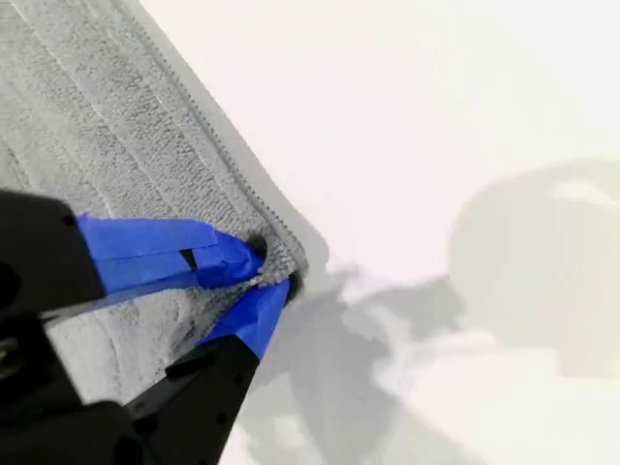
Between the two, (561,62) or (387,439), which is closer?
(561,62)

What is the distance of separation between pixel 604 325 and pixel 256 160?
119 mm

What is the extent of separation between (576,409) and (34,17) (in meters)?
0.242

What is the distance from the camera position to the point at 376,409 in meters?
0.163

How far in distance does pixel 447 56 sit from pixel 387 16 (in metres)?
0.020

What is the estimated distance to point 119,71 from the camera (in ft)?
0.542

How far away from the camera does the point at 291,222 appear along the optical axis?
0.155 m

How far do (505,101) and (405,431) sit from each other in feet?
0.385

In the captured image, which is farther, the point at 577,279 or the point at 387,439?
the point at 387,439

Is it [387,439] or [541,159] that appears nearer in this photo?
[541,159]

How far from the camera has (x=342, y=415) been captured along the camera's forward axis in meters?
0.169

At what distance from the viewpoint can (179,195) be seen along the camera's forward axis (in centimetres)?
16.1

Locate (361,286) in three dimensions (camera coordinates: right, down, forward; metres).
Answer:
(0.017, 0.019, 0.152)

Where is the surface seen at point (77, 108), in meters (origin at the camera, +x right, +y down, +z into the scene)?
(-0.092, -0.049, 0.173)

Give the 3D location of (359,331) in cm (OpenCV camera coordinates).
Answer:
(1.7, 3.6, 15.7)

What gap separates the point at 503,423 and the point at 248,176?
0.392 ft

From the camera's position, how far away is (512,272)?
131mm

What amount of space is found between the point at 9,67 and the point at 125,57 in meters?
0.059

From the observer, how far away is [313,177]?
0.481ft

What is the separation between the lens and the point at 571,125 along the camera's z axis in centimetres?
11.3

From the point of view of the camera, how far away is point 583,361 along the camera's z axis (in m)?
0.131
